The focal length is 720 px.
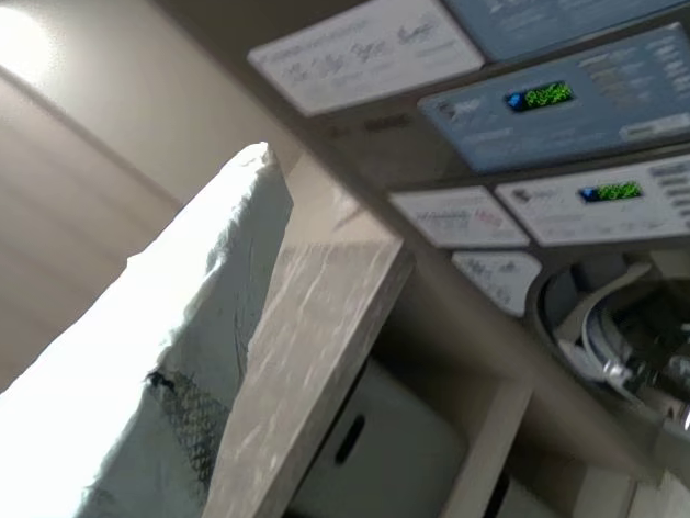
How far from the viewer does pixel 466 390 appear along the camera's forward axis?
4.566 feet

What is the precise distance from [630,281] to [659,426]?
45.4 centimetres

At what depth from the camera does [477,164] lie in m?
0.78

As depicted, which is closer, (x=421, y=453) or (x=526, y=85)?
(x=526, y=85)

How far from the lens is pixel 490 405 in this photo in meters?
1.32

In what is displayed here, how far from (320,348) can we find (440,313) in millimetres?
268

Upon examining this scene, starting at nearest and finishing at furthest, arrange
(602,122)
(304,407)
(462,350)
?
1. (602,122)
2. (304,407)
3. (462,350)

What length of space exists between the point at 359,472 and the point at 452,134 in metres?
0.58

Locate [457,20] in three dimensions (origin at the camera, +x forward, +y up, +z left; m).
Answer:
(0.617, 0.215, -0.100)

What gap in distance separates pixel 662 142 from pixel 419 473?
78.1 centimetres

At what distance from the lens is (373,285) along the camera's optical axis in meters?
1.08

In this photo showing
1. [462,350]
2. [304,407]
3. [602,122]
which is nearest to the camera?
[602,122]

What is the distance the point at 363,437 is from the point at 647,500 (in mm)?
746

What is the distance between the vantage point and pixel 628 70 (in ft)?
1.79

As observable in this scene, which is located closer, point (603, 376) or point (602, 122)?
point (602, 122)

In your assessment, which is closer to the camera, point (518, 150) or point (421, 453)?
point (518, 150)

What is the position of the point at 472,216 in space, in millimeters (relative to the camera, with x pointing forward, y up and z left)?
(891, 54, -162)

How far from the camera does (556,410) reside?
1.35 m

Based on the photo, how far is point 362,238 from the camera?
118.3 cm

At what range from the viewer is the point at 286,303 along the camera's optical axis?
48.03 inches

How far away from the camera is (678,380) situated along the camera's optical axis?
0.98 metres

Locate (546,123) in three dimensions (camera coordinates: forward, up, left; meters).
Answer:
(0.655, 0.131, -0.193)

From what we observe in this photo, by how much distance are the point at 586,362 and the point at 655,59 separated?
2.239 ft
